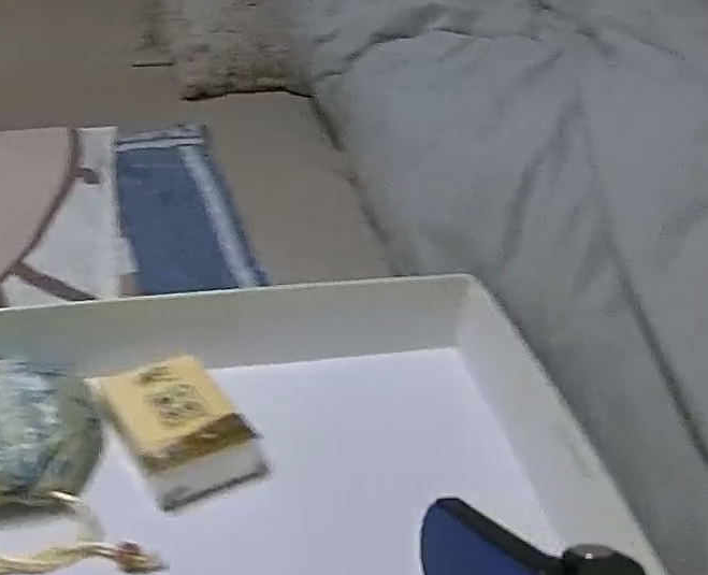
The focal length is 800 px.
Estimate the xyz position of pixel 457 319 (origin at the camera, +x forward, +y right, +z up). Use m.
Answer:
(0.476, 0.062, -0.019)

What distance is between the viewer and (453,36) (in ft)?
2.001

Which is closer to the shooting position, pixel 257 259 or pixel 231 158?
pixel 257 259

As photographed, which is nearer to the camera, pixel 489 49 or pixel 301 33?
pixel 489 49

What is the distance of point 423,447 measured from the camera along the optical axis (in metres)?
0.416

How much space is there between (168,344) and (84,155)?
24.8cm

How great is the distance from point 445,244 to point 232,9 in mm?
421

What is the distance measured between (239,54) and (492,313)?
460mm

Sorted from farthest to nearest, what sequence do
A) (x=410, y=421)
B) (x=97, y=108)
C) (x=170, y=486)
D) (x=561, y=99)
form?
(x=97, y=108), (x=561, y=99), (x=410, y=421), (x=170, y=486)

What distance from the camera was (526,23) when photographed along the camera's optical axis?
60.8 centimetres

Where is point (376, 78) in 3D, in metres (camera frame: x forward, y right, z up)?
(0.608, 0.021, 0.161)

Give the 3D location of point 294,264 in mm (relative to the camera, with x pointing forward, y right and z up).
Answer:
(558, -41, 16)

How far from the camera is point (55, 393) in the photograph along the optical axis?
1.218ft

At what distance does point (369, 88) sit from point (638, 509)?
0.379m

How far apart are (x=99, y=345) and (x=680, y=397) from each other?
29.8 centimetres

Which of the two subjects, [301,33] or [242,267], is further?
[301,33]

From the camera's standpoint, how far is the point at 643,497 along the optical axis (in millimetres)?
354

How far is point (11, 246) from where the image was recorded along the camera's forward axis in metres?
0.507

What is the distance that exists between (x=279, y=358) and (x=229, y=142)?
1.025 ft

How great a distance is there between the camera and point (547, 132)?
19.45 inches

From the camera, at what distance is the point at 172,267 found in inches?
20.01

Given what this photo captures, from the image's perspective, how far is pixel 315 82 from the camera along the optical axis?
0.679 meters

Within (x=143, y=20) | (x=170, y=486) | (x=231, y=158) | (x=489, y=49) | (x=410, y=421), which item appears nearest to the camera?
(x=170, y=486)
